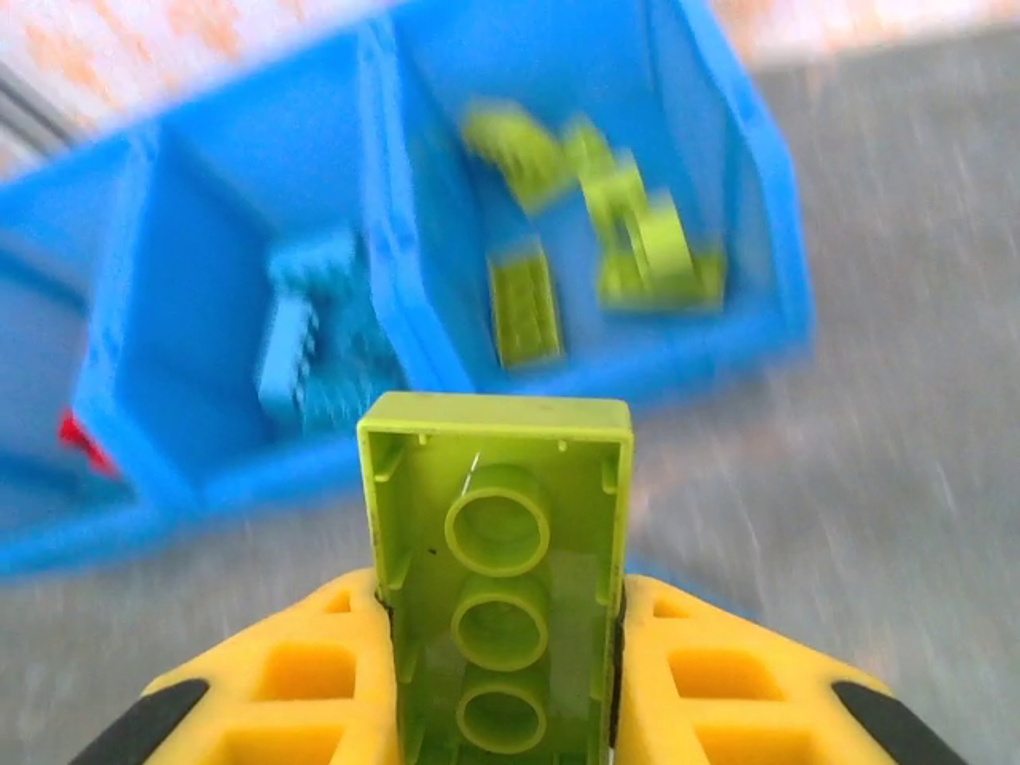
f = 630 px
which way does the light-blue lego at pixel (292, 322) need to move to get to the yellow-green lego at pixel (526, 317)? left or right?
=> Right
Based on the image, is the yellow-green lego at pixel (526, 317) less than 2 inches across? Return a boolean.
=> True
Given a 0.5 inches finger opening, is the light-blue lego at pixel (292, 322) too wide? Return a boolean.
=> True
